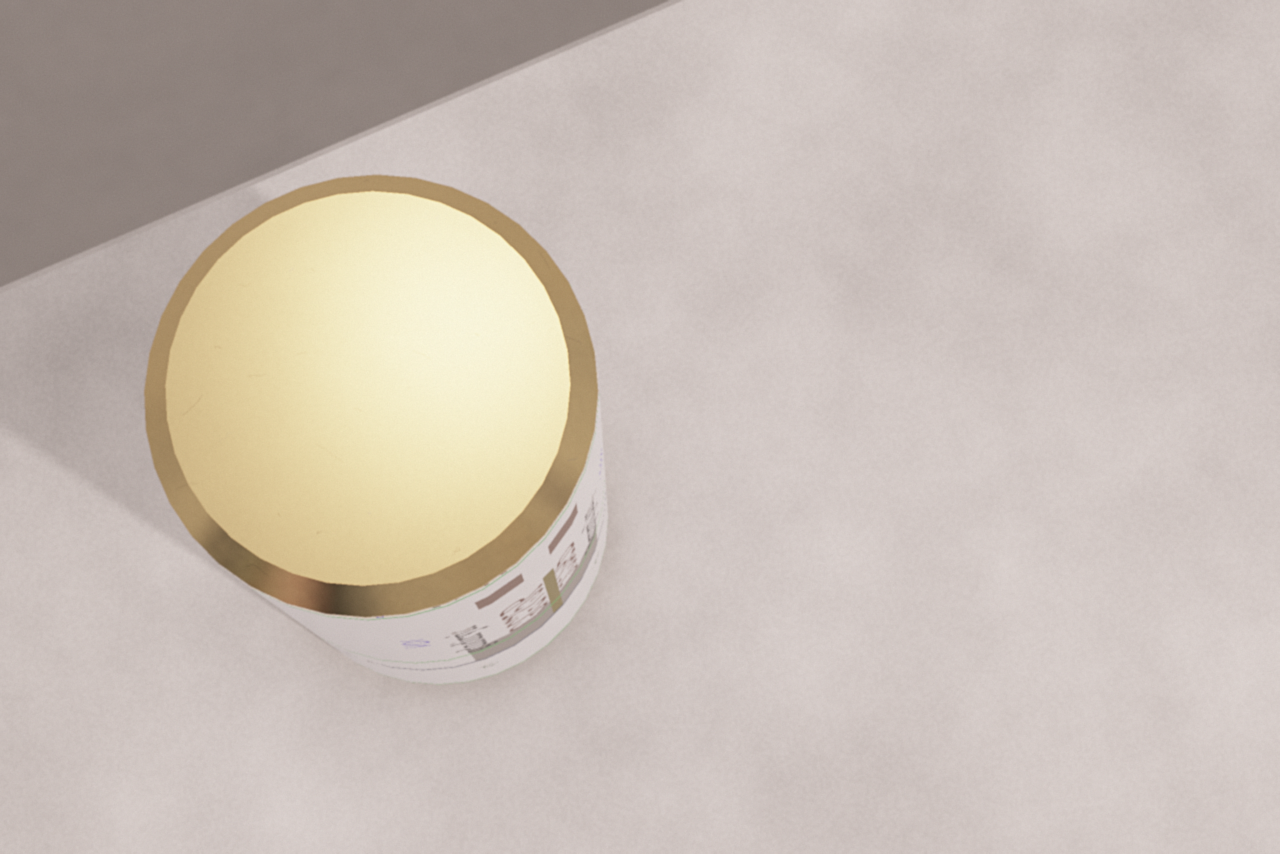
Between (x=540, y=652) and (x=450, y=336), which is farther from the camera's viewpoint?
(x=540, y=652)

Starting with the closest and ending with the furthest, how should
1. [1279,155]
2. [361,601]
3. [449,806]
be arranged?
[361,601]
[449,806]
[1279,155]

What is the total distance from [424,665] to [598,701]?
54 mm

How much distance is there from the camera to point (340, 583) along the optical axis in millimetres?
290

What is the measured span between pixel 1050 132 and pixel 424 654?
18.0 cm

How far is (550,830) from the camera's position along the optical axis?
0.403 m

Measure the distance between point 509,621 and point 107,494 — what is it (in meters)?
0.115

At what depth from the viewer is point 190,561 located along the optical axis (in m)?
0.414

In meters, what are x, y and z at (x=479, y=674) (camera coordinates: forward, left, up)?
(0.396, 0.031, -0.048)

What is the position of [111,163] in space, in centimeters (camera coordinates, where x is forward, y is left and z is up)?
(83.8, 21.5, 10.7)

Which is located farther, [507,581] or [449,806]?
[449,806]

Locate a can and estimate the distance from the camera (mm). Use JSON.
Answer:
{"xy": [387, 424], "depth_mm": 295}

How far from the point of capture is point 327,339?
0.297 metres

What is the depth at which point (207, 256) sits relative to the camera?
0.302 metres

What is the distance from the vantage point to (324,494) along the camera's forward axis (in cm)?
29.3

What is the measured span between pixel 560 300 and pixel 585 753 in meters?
0.134

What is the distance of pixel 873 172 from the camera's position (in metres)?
0.431

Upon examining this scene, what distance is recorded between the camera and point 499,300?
0.299 metres
